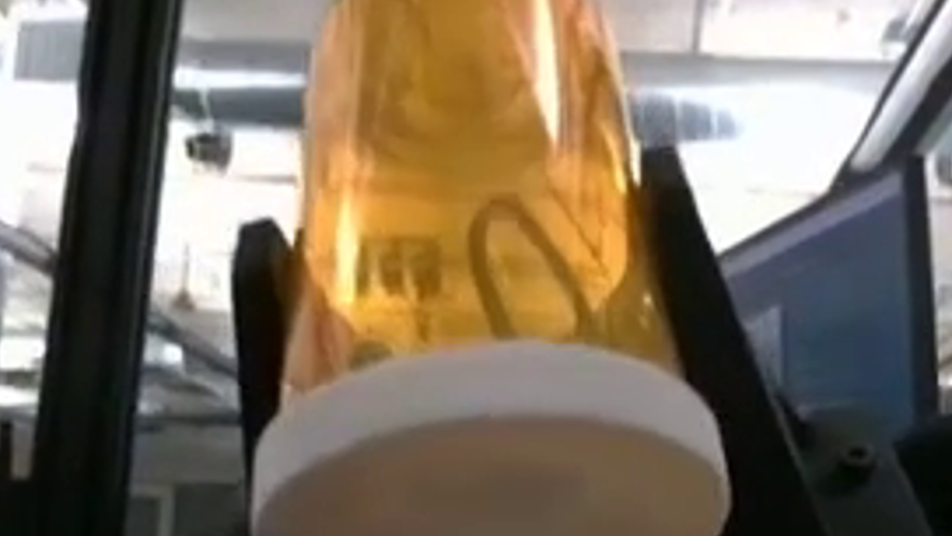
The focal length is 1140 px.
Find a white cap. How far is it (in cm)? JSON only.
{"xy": [488, 485], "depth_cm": 9.8}
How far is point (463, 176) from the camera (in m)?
0.110
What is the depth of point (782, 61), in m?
3.670
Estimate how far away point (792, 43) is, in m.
3.677
